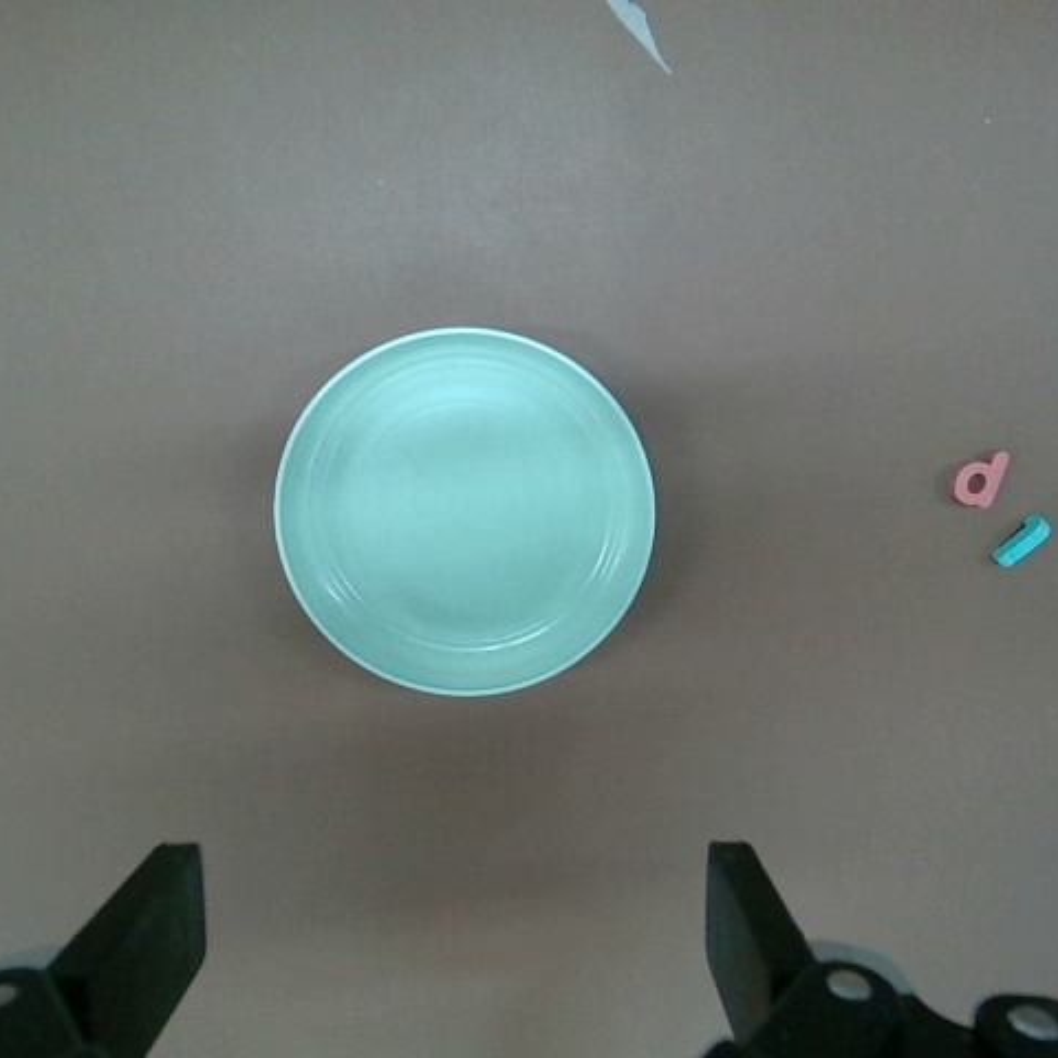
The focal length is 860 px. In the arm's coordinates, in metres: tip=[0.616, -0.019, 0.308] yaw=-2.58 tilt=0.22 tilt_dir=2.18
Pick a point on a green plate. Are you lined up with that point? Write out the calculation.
Green plate: at (468, 508)
Going straight down, the gripper lands at: (484, 482)
Offset right in the picture ~ -0.009 m
Offset up in the picture ~ -0.014 m
Picture right, in the arm's axes = (cos(yaw), sin(yaw)) = (cos(-2.58), sin(-2.58)) = (-0.846, -0.533)
Picture up, in the arm's axes = (-sin(yaw), cos(yaw)) = (0.533, -0.846)
Move = offset right * picture right + offset up * picture up = -0.009 * (-0.846, -0.533) + (-0.014) * (0.533, -0.846) = (0.000, 0.017) m
Goal = tip + move = (0.616, -0.019) + (0.000, 0.017) = (0.616, -0.002) m
Length of the move = sqrt(0.000**2 + 0.017**2) = 0.017 m
Lined up (within 0.02 m)? 0.017 < 0.02, so yes
